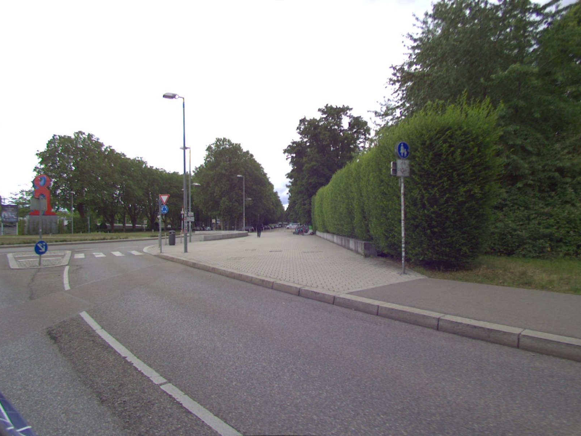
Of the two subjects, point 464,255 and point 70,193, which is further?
point 70,193

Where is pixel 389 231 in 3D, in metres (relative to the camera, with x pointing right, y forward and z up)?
(2.97, 10.93, -0.41)

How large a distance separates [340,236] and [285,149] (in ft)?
88.1

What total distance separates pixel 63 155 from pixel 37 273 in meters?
80.0

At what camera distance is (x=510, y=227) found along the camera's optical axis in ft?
40.6

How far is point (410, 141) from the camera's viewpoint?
30.1ft

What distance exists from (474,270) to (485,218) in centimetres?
129

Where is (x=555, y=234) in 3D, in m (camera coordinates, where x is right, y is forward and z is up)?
(8.51, 11.86, -0.52)

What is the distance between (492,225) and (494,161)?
1.51 meters

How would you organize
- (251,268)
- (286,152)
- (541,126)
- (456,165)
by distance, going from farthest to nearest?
(286,152) > (541,126) > (251,268) > (456,165)

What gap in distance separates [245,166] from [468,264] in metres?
72.6

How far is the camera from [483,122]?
28.3 ft

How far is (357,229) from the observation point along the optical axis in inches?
612

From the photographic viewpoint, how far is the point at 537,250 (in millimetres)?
11327

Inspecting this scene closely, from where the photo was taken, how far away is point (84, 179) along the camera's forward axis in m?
77.5

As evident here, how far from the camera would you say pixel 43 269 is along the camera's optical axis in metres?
12.1

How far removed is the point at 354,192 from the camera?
15496mm

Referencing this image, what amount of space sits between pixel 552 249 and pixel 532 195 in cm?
214

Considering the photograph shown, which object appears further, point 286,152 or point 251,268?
point 286,152

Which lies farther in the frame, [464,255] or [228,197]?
[228,197]

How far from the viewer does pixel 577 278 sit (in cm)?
728

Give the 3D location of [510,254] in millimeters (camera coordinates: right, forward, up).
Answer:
(6913, 11565, -1099)

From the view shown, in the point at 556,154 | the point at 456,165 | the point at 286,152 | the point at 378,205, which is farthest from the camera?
the point at 286,152
